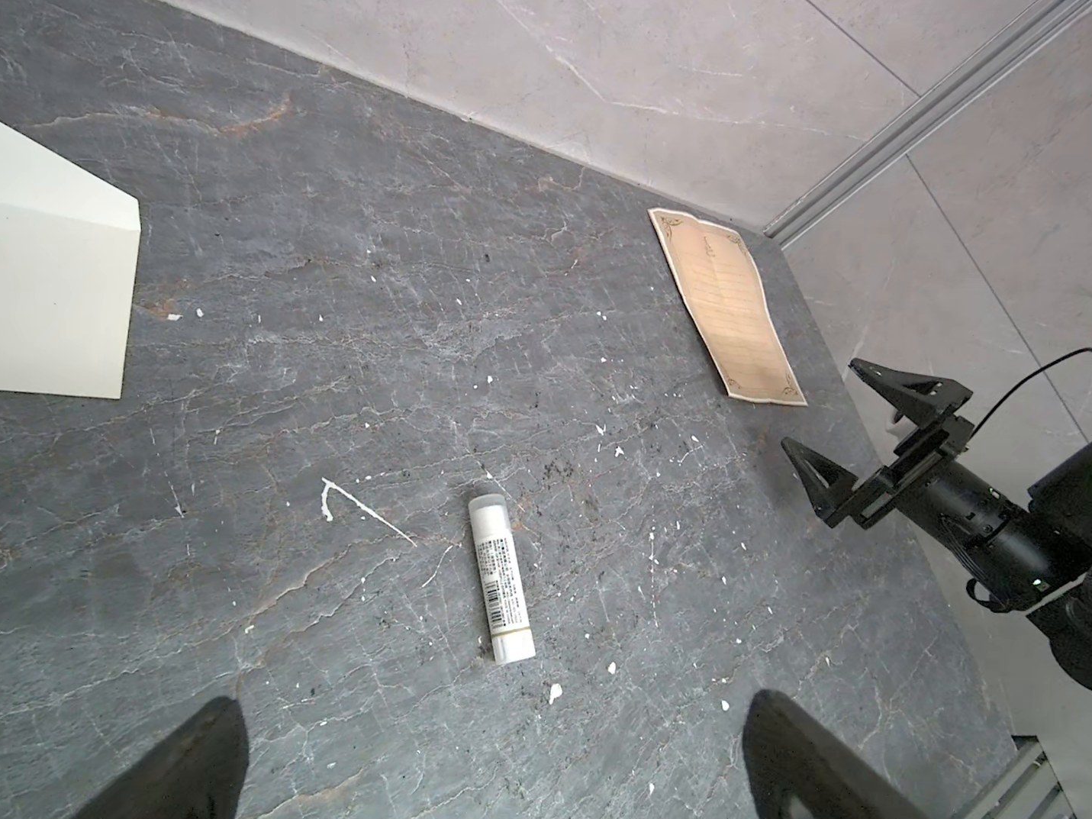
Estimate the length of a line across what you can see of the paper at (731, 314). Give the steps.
Real span ≈ 25.7 cm
Opposite edges: (692, 216), (767, 402)
Span in pixels = sqrt((767 - 692)^2 + (402 - 216)^2) = 201 px
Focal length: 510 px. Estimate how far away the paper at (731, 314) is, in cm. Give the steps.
Distance = focal length * real span / span in pixels = 510 * 25.7 / 201 = 65.2 cm
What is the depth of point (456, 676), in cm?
30.4
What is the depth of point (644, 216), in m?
0.646
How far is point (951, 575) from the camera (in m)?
0.693
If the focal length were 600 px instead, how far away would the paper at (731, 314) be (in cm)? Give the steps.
Distance = focal length * real span / span in pixels = 600 * 25.7 / 201 = 76.7 cm
